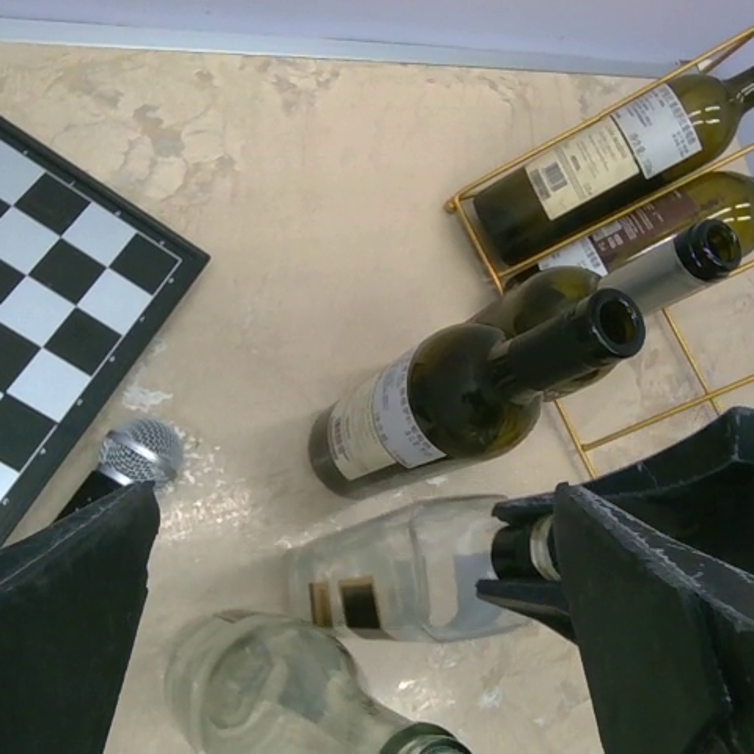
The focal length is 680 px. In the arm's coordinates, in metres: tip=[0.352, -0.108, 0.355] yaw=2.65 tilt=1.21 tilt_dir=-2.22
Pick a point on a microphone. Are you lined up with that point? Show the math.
Microphone: pixel (142, 454)
Where the gripper would land if lowered vertically: (173, 576)
Offset right in the picture ≈ -0.032 m
Offset up in the picture ≈ 0.068 m
Picture right, in the arm's axes = (cos(yaw), sin(yaw)) = (cos(2.65), sin(2.65)) = (-0.882, 0.472)
Picture up, in the arm's axes = (-sin(yaw), cos(yaw)) = (-0.472, -0.882)
Move = offset right × picture right + offset up × picture up = -0.032 × (-0.882, 0.472) + 0.068 × (-0.472, -0.882) = (-0.004, -0.075) m
Goal = tip + move = (0.352, -0.108) + (-0.004, -0.075) = (0.348, -0.183) m
Length of the move = √((-0.004)² + (-0.075)²) = 0.075 m
Lined up (within 0.02 m)? 0.075 ≥ 0.02, so no
